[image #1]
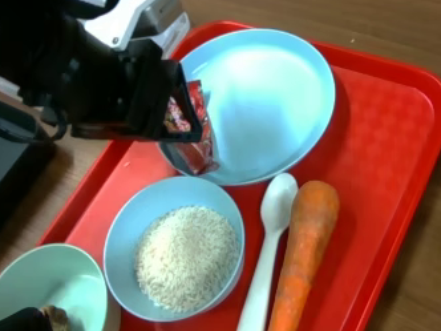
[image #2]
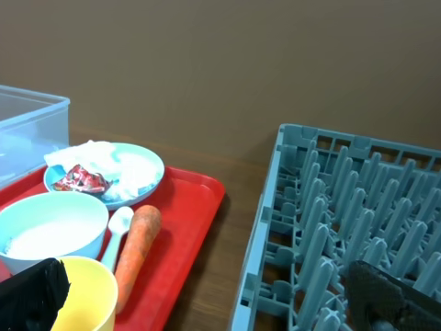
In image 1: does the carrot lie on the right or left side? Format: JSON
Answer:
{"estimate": "right"}
